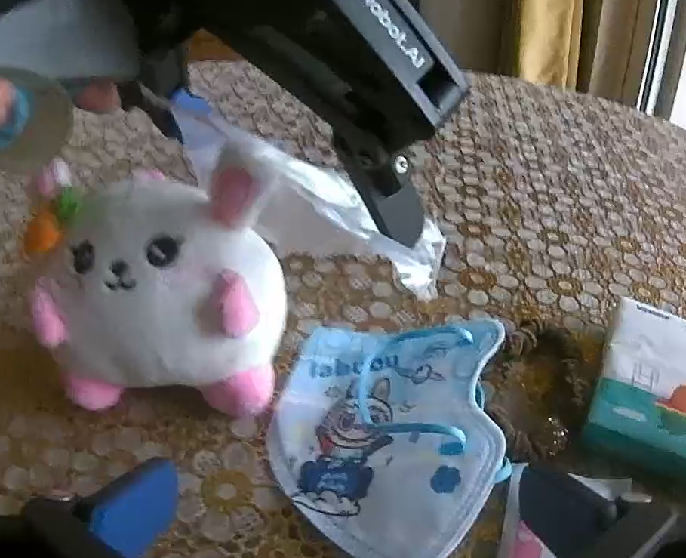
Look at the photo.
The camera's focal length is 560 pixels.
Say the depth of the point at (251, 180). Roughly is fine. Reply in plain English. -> Approximately 181 mm.
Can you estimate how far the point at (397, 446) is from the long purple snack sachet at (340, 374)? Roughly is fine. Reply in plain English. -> I can't answer that: there isn't a long purple snack sachet in the photo.
